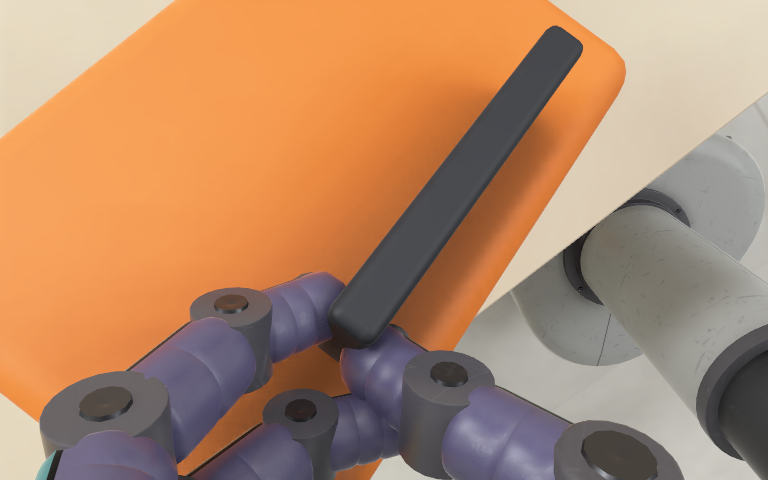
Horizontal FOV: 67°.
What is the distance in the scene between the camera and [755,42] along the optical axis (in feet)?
0.915

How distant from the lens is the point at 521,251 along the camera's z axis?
1.035 feet

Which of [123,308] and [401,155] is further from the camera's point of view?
[401,155]

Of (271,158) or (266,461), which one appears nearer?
(266,461)

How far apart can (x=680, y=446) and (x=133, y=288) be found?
1.528 m

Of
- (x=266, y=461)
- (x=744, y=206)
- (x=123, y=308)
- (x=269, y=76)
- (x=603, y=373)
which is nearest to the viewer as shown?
(x=266, y=461)

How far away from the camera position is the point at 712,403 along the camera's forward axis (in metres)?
0.536

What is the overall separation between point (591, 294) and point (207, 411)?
2.879 feet

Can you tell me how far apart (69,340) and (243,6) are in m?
0.073

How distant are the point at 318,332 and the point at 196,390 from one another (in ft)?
0.075

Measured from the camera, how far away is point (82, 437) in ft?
0.174

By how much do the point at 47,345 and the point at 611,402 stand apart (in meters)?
1.369

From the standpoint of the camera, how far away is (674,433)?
133.8 cm

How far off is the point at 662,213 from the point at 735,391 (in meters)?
0.320

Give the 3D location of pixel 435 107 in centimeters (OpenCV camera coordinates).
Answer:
(1.1, -2.8, 12.2)

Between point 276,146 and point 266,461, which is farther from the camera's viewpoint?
point 276,146

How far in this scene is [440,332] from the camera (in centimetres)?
10.7

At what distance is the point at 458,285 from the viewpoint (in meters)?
0.110

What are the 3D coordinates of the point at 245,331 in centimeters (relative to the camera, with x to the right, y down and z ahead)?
(-1.7, 1.1, 7.3)

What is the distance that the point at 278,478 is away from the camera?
0.238 ft

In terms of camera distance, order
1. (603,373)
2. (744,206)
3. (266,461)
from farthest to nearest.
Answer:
1. (603,373)
2. (744,206)
3. (266,461)

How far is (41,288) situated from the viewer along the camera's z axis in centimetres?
9.4

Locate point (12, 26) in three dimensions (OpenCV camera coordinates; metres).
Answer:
(-0.165, -0.095, 0.259)
